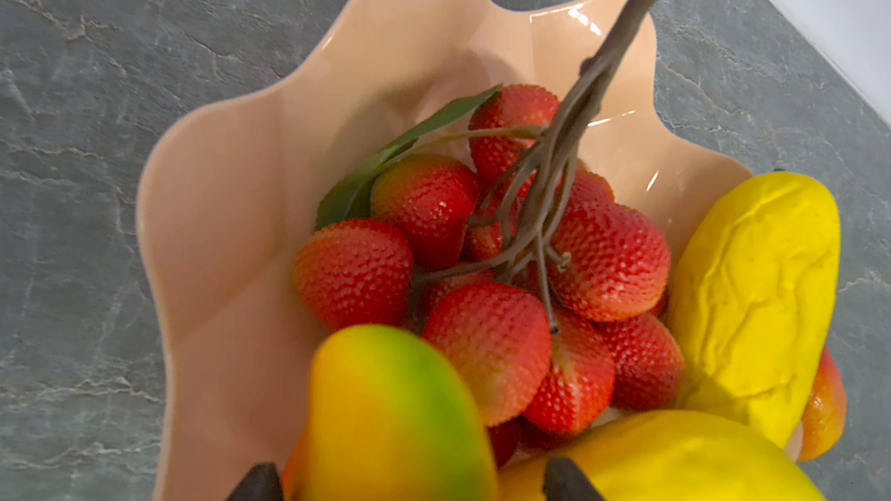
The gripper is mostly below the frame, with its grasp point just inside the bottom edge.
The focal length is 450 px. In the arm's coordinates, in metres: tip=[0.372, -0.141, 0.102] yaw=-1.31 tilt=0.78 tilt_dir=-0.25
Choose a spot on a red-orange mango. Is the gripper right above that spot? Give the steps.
Red-orange mango: at (387, 478)
Going straight down, the gripper lands at: (399, 494)
Offset right in the image ≈ -0.010 m
Offset up in the image ≈ 0.009 m
Image right, in the arm's axes = (cos(yaw), sin(yaw)) = (cos(-1.31), sin(-1.31)) = (0.258, -0.966)
Image up, in the arm's axes = (-sin(yaw), cos(yaw)) = (0.966, 0.258)
Move = offset right × image right + offset up × image up = -0.010 × (0.258, -0.966) + 0.009 × (0.966, 0.258) = (0.006, 0.012) m
Goal = tip + move = (0.372, -0.141) + (0.006, 0.012) = (0.378, -0.129) m
Length of the move = √(0.006² + 0.012²) = 0.013 m
Lined up (within 0.02 m)? 0.013 < 0.02, so yes
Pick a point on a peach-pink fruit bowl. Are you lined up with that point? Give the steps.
Peach-pink fruit bowl: at (226, 226)
Going straight down, the gripper lands at: (399, 494)
Offset right in the image ≈ -0.033 m
Offset up in the image ≈ 0.058 m
Image right, in the arm's axes = (cos(yaw), sin(yaw)) = (cos(-1.31), sin(-1.31)) = (0.258, -0.966)
Image up, in the arm's axes = (-sin(yaw), cos(yaw)) = (0.966, 0.258)
Move = offset right × image right + offset up × image up = -0.033 × (0.258, -0.966) + 0.058 × (0.966, 0.258) = (0.048, 0.047) m
Goal = tip + move = (0.372, -0.141) + (0.048, 0.047) = (0.420, -0.094) m
Length of the move = √(0.048² + 0.047²) = 0.067 m
Lined up (within 0.02 m)? 0.067 ≥ 0.02, so no
